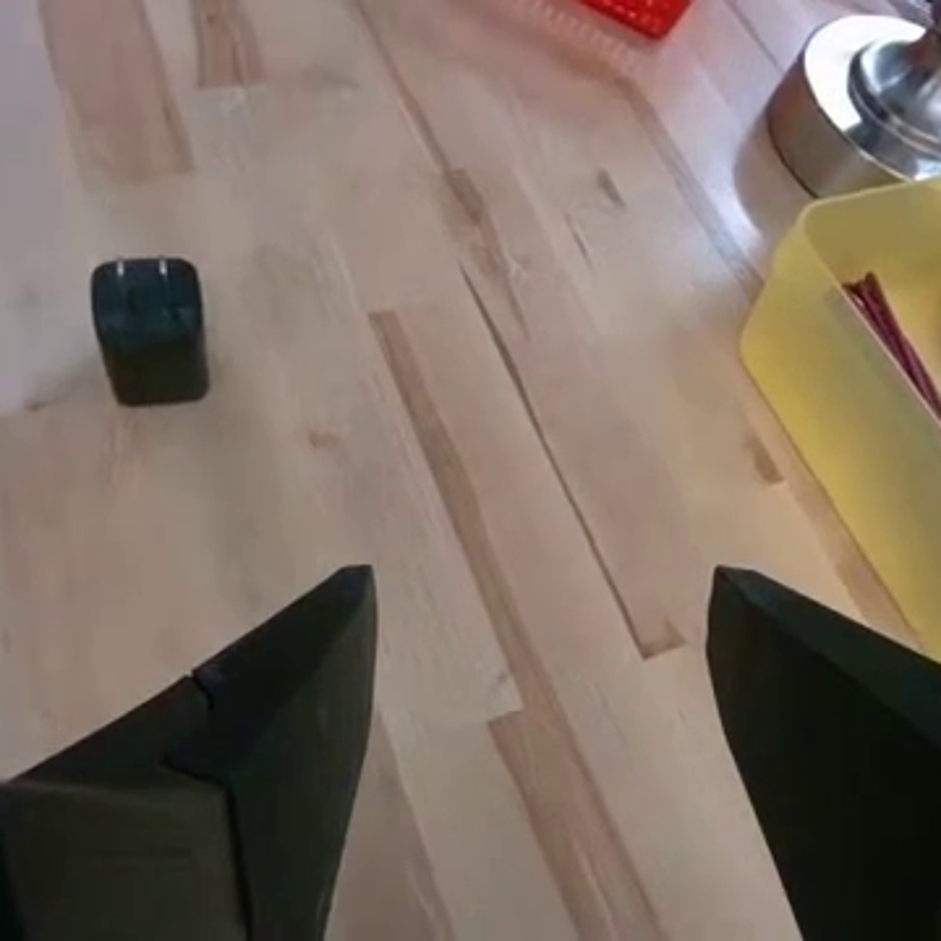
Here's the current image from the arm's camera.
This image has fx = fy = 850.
Report the longest visible dimension of the small black cube near (150, 330). Approximately 1.8 inches.
Edge to edge, how wide is the small black cube near (150, 330)? Approximately 1.2 inches.
Give an estimate of the distance between the yellow tray near (903, 471) and the small black cube near (150, 330). Approximately 9.8 inches.
